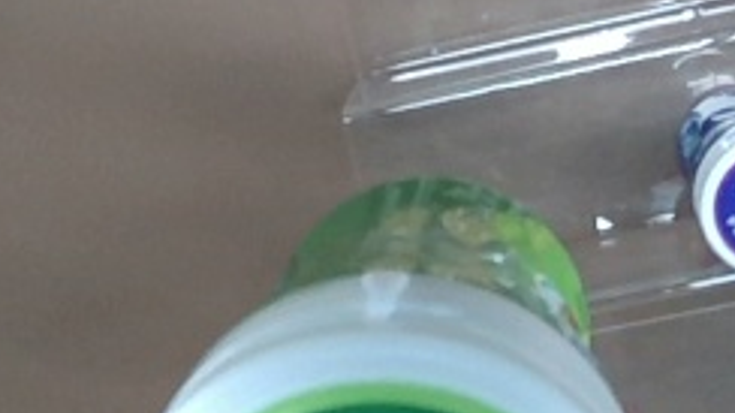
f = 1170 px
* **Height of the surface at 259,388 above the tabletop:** 47.0 cm
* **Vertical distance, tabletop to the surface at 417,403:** 47.0 cm
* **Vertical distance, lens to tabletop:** 57.1 cm
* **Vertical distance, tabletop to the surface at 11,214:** 0.0 cm
